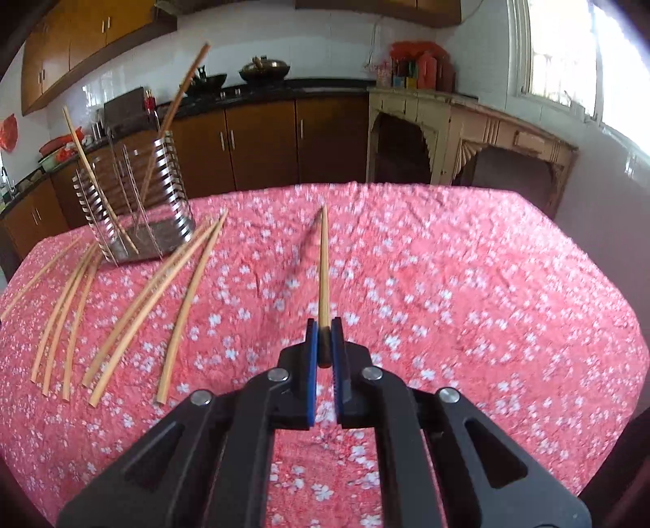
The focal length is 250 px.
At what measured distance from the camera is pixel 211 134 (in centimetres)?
111.8

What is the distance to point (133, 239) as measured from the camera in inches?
10.17

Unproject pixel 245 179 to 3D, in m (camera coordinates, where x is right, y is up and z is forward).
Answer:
(-0.457, 0.497, 1.339)

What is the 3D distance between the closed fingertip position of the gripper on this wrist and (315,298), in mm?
83

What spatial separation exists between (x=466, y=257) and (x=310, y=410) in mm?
262

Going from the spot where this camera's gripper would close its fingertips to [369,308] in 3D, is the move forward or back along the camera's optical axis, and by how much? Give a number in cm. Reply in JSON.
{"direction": "forward", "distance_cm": 7.3}

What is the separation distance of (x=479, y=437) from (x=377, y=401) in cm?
3.5

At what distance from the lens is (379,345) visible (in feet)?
0.58

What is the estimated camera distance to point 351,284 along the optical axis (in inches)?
8.84

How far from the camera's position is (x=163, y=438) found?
0.152 ft

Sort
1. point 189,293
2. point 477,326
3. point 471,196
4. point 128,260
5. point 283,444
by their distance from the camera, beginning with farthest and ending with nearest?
point 471,196, point 128,260, point 189,293, point 477,326, point 283,444

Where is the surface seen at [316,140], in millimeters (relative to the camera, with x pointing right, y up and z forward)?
(-44, 689, 1263)

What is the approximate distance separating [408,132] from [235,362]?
1.48m

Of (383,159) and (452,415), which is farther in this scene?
(383,159)

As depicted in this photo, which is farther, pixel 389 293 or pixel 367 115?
pixel 367 115

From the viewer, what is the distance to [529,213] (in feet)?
1.23

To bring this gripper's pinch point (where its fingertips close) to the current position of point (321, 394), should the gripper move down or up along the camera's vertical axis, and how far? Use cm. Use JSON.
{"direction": "down", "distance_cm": 4.8}

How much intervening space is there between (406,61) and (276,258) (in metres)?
1.91

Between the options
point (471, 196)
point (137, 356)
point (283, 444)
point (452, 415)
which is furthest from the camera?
point (471, 196)

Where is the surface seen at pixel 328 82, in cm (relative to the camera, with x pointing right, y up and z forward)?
(3.1, 133.5, 146.8)

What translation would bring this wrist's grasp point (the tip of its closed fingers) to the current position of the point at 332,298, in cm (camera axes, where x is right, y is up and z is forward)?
(0.6, 0.8, 8.2)

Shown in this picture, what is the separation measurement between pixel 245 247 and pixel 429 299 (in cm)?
19.7

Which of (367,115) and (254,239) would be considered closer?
(254,239)

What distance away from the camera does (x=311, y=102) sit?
3.646 feet

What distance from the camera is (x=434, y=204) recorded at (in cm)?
35.9

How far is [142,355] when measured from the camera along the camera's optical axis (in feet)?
0.51

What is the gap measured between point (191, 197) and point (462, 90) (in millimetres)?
1975
